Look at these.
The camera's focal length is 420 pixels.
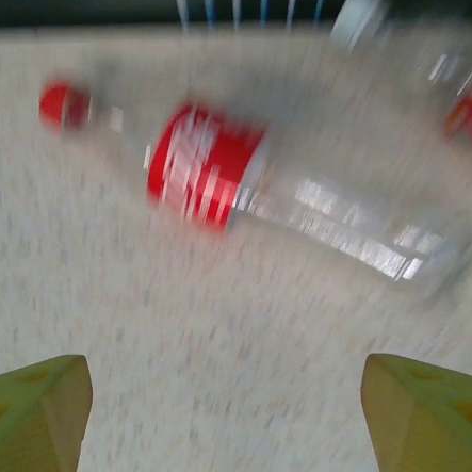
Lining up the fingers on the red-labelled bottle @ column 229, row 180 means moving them 0.2cm right and 0.3cm up.
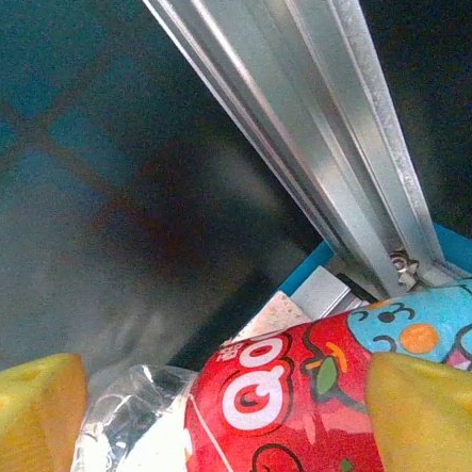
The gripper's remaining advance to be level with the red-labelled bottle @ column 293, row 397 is 0.5cm.
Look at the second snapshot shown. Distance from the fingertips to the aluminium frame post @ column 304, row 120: 7.8cm.
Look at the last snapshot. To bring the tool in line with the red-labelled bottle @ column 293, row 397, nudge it right.
